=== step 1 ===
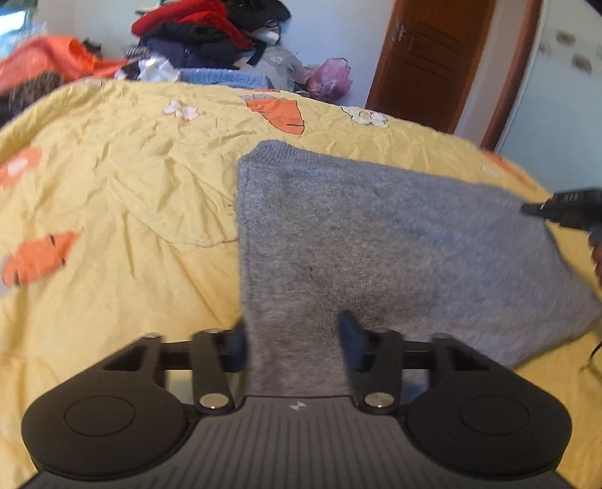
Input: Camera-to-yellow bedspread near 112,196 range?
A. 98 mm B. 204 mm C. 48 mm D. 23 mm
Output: B.
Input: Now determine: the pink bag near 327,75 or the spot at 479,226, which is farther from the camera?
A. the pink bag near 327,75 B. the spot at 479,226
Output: A.
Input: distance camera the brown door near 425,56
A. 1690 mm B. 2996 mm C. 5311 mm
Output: A.
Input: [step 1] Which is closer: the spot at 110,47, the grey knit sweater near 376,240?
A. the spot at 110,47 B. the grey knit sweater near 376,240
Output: B.
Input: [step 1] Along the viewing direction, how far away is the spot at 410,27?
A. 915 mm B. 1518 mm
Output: B.
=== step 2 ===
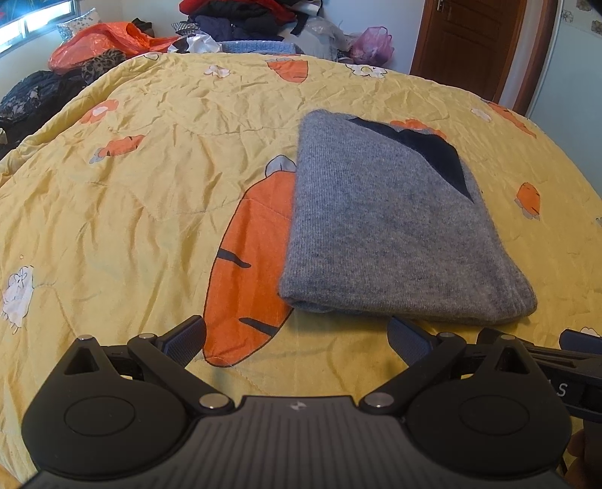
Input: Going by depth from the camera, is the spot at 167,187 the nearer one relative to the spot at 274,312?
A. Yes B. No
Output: B.
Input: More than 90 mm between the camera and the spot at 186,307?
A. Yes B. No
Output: A.
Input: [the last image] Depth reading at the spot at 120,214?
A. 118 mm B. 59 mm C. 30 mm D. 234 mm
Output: D.
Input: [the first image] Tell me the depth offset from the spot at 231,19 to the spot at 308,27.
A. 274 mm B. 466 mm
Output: B.
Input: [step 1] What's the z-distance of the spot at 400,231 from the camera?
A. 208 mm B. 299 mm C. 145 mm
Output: A.
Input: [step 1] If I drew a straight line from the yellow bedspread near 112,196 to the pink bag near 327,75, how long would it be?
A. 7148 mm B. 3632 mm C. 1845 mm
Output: C.
